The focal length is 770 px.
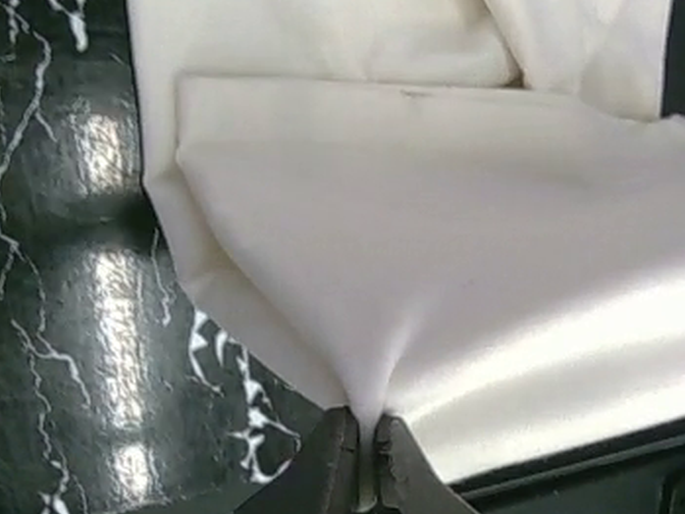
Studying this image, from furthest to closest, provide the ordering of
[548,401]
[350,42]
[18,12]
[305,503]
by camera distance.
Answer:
[350,42] → [18,12] → [548,401] → [305,503]

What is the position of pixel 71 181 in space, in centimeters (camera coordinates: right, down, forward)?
(-9.4, -2.6, 27.5)

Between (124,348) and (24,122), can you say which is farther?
(124,348)

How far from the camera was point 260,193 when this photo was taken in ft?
0.809

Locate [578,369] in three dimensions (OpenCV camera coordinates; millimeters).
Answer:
(56, 27, 178)

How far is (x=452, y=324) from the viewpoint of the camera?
16.0cm

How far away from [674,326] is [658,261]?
18mm

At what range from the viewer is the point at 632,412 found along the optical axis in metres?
0.186

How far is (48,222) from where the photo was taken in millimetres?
273

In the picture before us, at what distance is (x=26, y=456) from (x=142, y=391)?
1.86 inches

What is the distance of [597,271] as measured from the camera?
0.597 feet

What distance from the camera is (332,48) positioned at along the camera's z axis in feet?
0.998

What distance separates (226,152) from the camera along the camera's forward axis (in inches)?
10.97

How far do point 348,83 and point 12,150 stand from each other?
122mm

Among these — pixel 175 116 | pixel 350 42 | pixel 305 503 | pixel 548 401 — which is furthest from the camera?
pixel 350 42

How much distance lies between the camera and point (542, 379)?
17.2 centimetres

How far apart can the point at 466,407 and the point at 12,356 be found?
0.183m

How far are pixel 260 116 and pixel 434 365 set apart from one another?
0.533 feet

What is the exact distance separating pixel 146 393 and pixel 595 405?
18.2 cm

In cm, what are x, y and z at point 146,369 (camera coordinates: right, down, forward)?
(-7.6, 4.4, 29.6)

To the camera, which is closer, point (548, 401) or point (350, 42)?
point (548, 401)

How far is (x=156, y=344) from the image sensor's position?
29.7 centimetres

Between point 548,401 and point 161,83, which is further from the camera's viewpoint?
point 161,83
